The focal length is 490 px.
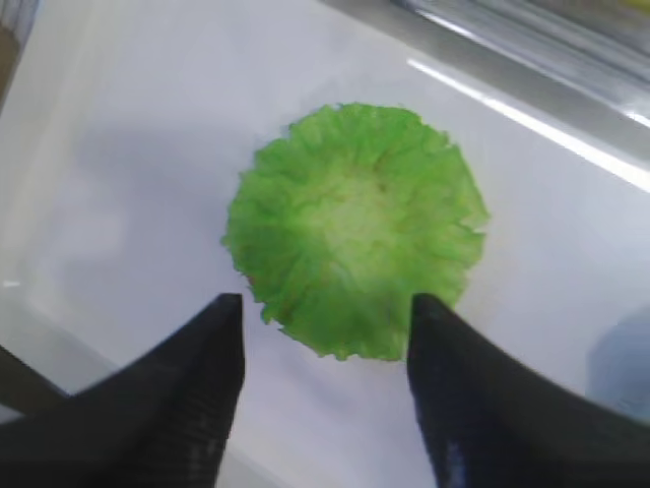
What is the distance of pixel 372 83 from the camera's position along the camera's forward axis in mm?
238

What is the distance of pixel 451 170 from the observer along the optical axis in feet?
0.699

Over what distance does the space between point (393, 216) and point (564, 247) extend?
78 millimetres

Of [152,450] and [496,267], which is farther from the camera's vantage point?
[496,267]

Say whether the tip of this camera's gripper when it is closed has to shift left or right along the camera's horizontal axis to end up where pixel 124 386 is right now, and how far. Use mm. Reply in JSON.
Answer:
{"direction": "left", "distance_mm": 30}

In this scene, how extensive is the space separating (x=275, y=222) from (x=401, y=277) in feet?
0.213

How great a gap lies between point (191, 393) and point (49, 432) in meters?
0.025

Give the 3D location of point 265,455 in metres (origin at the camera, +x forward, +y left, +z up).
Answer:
(0.273, 0.034, -0.124)

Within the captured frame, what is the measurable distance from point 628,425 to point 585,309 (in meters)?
0.182

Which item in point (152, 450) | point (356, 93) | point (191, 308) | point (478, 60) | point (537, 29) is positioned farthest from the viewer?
point (191, 308)

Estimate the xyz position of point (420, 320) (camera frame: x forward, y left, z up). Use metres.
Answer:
(0.106, -0.020, -0.020)

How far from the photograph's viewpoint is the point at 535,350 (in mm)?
234

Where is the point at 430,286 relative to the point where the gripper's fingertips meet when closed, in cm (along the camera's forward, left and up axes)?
(10.2, -4.7, -0.1)

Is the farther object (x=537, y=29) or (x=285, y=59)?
(x=285, y=59)

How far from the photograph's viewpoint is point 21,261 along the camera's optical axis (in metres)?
0.300

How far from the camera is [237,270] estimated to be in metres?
0.266

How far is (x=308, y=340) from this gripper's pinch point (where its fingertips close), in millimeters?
118

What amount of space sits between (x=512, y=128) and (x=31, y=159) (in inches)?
10.27

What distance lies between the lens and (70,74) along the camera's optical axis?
27.7 centimetres

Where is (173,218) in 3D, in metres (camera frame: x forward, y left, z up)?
(0.272, 0.085, 0.006)

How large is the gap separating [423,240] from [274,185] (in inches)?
2.91

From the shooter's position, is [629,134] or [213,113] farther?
[213,113]

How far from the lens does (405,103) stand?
0.773 ft

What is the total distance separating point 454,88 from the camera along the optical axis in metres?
0.230

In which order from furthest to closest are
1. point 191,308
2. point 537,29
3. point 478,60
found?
point 191,308, point 478,60, point 537,29

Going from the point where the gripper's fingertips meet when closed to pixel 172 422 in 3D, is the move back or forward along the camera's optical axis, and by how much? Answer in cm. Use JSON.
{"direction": "back", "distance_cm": 5.1}

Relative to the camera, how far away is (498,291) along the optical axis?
0.772ft
